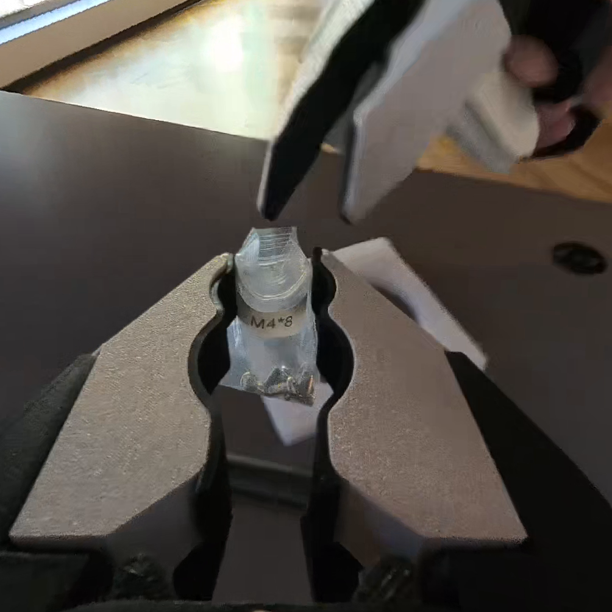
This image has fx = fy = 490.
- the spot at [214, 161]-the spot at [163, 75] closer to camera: the spot at [214, 161]
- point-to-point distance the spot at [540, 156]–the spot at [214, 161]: 0.31 metres
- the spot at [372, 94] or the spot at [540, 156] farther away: the spot at [540, 156]
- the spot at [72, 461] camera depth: 0.07 metres
